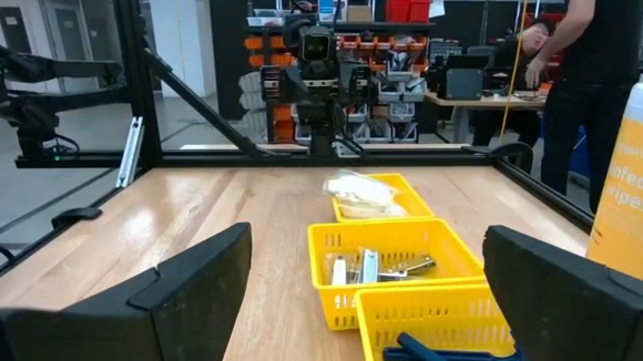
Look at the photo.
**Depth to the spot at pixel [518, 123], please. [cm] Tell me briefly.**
The spot at pixel [518, 123] sits 255.3 cm from the camera.

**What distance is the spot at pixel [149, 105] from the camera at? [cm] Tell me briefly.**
In this image, the depth of the spot at pixel [149, 105] is roughly 72.0 cm.

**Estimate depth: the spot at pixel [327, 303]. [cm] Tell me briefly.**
Relative to the camera, the spot at pixel [327, 303] sits at a depth of 29.8 cm.

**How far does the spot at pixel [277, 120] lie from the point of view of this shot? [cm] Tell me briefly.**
Relative to the camera, the spot at pixel [277, 120] sits at a depth of 265.1 cm.

